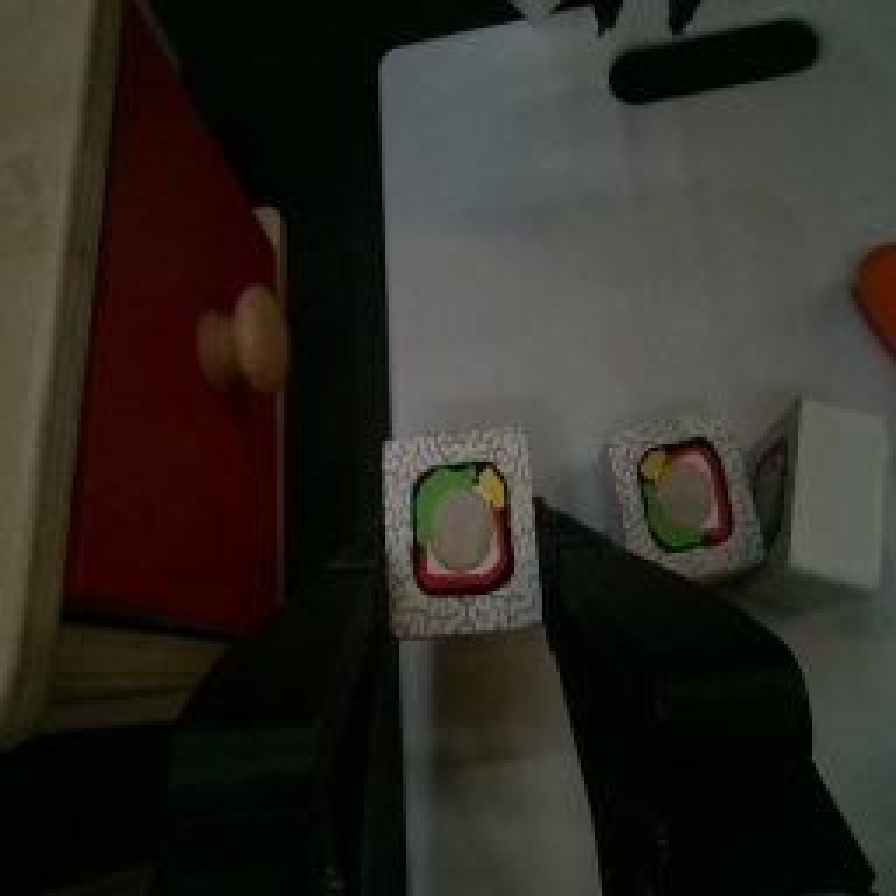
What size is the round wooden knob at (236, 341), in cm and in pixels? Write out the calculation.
Physical span: about 2.3 cm
Edges: (197, 341), (288, 341)
Span in the image = 288 - 197 = 91 px
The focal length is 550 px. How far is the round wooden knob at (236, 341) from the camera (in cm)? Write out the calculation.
Distance = focal length * physical span / span in the image = 550 * 2.3 / 91 = 13.9 cm
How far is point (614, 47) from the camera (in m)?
0.224
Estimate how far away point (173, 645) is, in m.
0.136
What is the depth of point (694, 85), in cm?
21.5
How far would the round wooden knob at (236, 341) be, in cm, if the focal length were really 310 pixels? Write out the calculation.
Distance = focal length * physical span / span in the image = 310 * 2.3 / 91 = 7.8 cm
